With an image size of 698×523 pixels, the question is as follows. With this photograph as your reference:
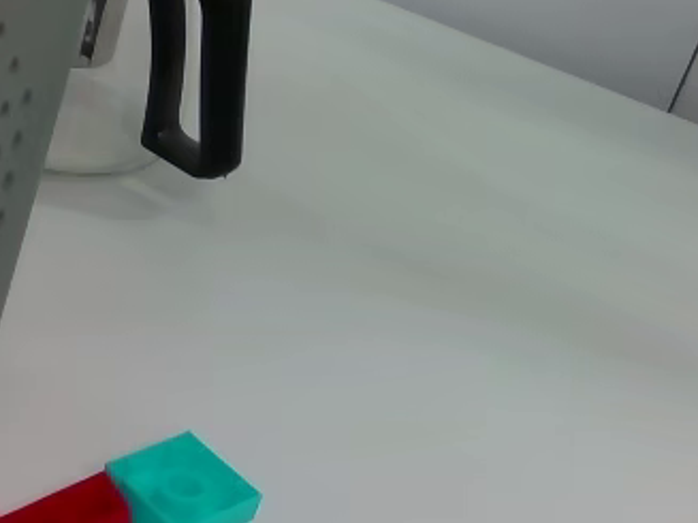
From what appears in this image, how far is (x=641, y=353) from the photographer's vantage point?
21.33 inches

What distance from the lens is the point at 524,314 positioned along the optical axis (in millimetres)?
539

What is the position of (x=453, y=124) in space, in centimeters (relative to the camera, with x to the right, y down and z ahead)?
(5.7, -7.5, 71.1)

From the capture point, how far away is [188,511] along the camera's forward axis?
0.35 meters

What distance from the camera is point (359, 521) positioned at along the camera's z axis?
15.31 inches

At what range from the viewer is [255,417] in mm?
418

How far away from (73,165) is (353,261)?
119 mm

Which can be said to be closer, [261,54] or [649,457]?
[649,457]

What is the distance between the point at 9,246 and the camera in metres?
0.31

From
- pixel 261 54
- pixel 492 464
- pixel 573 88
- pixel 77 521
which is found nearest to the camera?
pixel 77 521

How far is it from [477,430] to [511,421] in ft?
0.06

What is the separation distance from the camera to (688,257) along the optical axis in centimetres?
64.8

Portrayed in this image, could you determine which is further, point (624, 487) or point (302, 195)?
point (302, 195)

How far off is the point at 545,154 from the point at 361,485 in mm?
351

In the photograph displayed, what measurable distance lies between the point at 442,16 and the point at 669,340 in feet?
1.28

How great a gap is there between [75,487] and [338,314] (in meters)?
0.16

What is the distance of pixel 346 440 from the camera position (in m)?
0.42

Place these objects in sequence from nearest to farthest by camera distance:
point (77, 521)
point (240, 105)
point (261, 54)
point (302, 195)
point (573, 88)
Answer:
point (77, 521) < point (240, 105) < point (302, 195) < point (261, 54) < point (573, 88)

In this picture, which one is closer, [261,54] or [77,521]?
[77,521]

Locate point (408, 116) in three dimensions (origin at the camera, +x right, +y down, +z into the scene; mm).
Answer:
(32, -79, 702)

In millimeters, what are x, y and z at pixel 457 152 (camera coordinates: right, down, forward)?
(57, -57, 676)

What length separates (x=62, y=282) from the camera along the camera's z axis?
0.45 m

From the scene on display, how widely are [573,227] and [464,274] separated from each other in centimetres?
10.4
